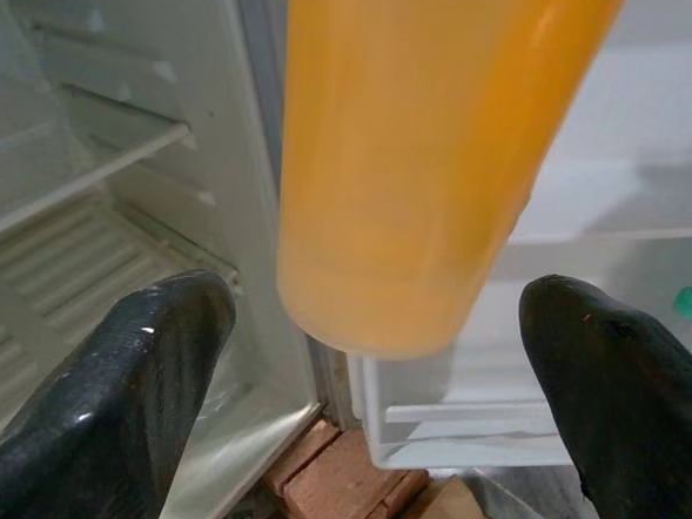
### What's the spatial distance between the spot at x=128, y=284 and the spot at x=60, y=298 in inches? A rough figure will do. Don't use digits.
Three inches

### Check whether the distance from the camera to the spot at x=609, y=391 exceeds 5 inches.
No

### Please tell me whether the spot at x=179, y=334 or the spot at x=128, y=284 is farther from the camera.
The spot at x=128, y=284

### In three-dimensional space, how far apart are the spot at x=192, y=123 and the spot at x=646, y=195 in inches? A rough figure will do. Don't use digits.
Fifteen inches

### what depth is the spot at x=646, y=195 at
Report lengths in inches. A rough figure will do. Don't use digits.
Fourteen inches

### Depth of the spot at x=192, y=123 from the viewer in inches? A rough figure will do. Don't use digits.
Seventeen inches

